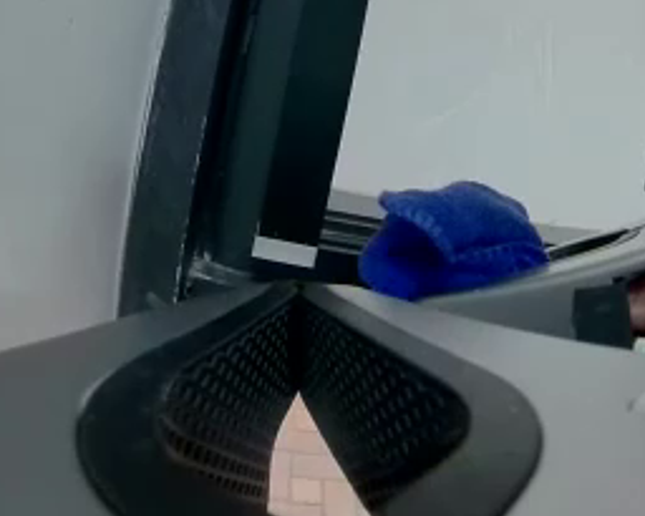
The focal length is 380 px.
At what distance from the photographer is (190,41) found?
0.512 ft

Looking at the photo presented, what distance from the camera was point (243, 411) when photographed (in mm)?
99

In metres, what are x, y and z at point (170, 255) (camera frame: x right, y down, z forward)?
(-0.082, 0.002, 0.203)

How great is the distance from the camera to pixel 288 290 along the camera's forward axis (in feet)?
0.368

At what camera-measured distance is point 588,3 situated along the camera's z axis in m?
0.239

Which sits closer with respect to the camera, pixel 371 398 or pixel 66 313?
pixel 371 398

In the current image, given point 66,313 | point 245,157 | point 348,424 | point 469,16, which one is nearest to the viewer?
point 348,424

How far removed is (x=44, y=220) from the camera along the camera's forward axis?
12.4 centimetres

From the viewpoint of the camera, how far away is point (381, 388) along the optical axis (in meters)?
0.092

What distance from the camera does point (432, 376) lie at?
0.253ft

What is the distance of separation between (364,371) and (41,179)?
0.119 meters

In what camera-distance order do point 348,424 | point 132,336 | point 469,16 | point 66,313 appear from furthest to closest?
point 469,16
point 66,313
point 348,424
point 132,336

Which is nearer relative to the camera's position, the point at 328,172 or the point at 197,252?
the point at 328,172

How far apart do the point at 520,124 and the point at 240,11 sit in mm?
235

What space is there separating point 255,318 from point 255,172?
11.8 centimetres

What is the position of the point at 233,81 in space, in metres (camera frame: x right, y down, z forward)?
(-0.049, -0.094, 0.189)

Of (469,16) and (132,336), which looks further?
(469,16)

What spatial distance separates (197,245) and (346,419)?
0.477ft

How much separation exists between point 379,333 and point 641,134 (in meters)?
0.365

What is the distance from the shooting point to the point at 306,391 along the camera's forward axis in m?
0.123

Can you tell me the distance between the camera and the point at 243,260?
21.8 cm

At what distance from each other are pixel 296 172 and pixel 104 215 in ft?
0.321

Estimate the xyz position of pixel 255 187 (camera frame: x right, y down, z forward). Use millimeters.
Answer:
(-35, -36, 200)
